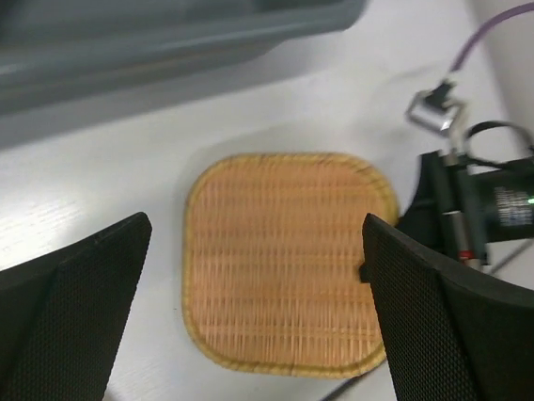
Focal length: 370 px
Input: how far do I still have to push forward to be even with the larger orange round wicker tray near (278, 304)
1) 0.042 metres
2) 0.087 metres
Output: 1
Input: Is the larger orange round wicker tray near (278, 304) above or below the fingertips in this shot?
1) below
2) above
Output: 1
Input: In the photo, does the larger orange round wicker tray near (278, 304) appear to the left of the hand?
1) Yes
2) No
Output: 2
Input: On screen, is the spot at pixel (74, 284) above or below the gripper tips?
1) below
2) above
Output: 1
